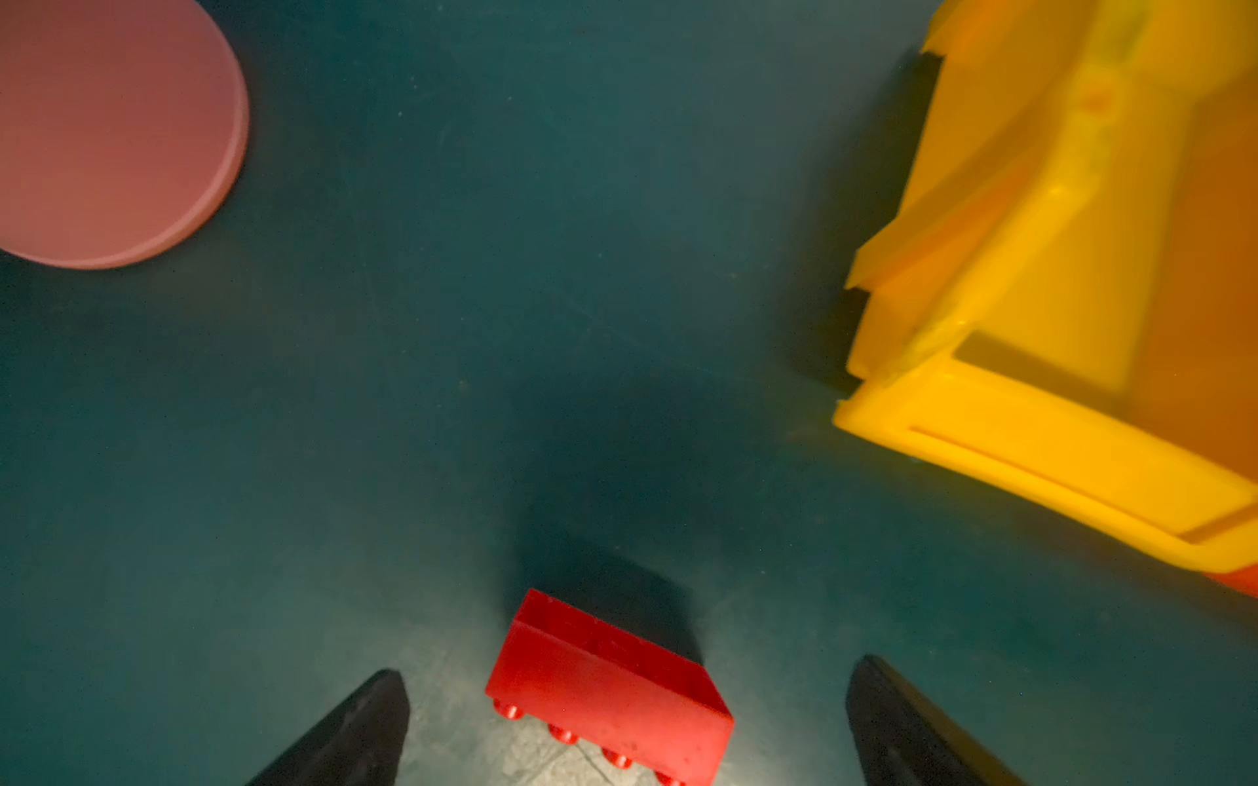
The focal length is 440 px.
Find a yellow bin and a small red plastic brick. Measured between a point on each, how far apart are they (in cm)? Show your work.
Yellow bin: at (1055, 358), depth ≈ 16.0 cm
Small red plastic brick: at (613, 692), depth ≈ 11.7 cm
Difference across the image ≈ 18.2 cm
Depth difference = 16.0 - 11.7 = 4.3 cm
Straight-line distance = √(difference across the image² + depth difference²) = √(18.2² + 4.3²) = 18.7 cm
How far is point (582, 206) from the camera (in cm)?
15.5
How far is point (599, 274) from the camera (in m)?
0.153
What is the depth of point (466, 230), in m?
0.151
